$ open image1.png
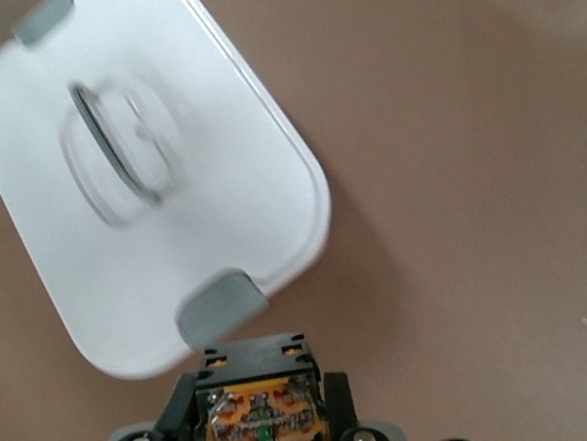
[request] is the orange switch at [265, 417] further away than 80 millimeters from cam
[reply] yep
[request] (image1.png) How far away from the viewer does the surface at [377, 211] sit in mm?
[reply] 490 millimeters
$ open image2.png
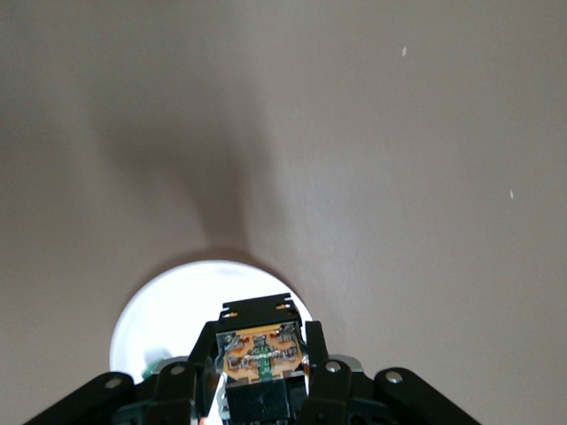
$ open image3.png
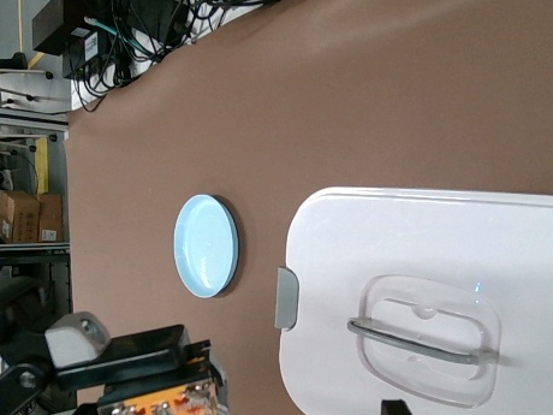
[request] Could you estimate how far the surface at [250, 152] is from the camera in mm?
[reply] 757 millimeters
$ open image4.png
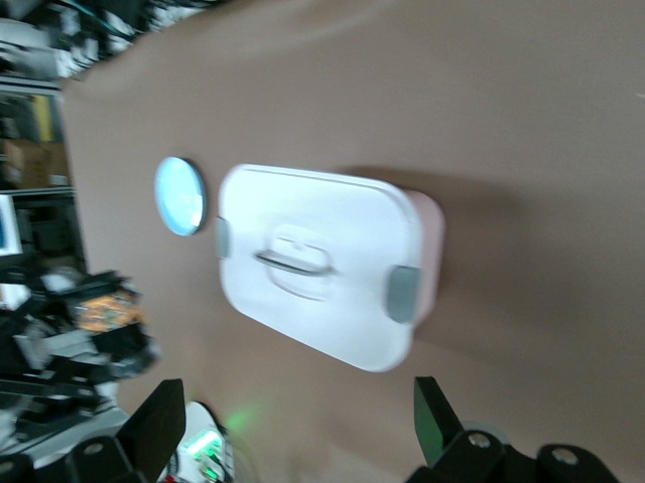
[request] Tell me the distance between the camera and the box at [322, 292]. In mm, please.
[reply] 500 millimeters
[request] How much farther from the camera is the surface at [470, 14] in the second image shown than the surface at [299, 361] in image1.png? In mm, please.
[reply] 160 millimeters
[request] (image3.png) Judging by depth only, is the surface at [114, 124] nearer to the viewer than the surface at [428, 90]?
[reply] nope
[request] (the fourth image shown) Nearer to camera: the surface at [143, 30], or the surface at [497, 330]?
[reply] the surface at [497, 330]
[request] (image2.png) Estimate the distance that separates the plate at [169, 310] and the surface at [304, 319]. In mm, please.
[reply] 121 millimeters
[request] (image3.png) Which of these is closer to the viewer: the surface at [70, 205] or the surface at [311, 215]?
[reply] the surface at [311, 215]
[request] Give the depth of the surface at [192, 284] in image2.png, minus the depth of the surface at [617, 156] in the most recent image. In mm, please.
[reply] -114 millimeters
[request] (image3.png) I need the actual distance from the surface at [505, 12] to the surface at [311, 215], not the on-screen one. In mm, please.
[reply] 285 millimeters
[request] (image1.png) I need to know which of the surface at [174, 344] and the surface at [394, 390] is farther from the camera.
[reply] the surface at [394, 390]
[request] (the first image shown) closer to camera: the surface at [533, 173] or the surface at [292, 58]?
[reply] the surface at [533, 173]
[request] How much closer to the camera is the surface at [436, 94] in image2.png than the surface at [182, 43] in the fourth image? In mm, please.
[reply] 528 millimeters
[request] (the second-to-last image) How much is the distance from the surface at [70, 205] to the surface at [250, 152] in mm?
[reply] 769 millimeters
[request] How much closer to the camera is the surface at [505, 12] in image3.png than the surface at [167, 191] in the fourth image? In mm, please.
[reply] 450 millimeters
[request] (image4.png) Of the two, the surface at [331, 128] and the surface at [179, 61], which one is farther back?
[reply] the surface at [179, 61]
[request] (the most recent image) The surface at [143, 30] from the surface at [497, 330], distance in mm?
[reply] 983 millimeters
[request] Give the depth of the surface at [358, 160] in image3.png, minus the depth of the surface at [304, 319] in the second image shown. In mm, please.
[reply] 293 millimeters
